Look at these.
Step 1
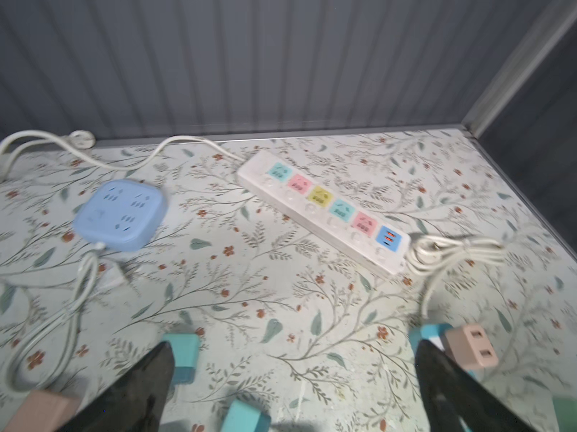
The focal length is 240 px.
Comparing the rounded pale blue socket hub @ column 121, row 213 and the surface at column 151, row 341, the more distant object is the rounded pale blue socket hub @ column 121, row 213.
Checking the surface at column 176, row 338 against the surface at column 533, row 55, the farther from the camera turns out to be the surface at column 533, row 55.
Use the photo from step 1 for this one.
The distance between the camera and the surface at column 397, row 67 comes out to 0.505 m.
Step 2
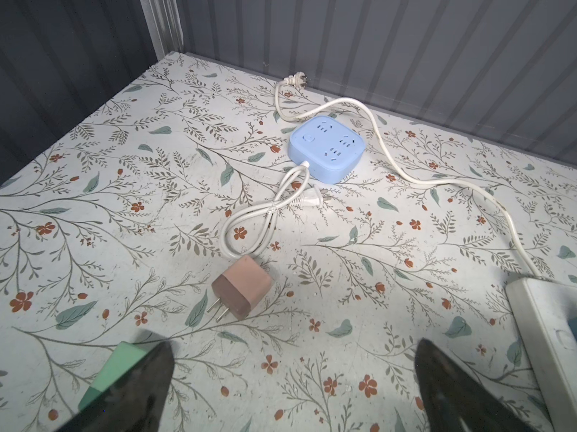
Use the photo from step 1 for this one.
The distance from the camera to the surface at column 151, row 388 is 0.082 m.
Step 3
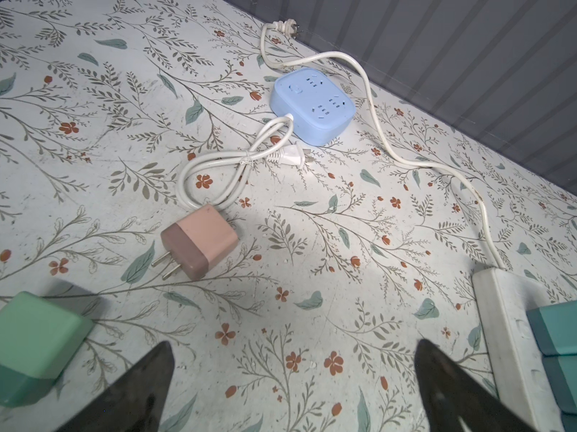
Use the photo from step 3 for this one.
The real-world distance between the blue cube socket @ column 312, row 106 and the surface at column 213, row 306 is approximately 0.243 m.
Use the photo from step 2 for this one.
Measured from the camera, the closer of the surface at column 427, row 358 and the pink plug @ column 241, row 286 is the surface at column 427, row 358.
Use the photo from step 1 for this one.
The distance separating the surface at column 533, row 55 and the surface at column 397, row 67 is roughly 0.309 m.
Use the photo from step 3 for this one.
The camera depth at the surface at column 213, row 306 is 0.197 m.
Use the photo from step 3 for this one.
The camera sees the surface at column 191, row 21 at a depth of 0.363 m.
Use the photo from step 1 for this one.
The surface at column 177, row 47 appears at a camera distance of 0.403 m.
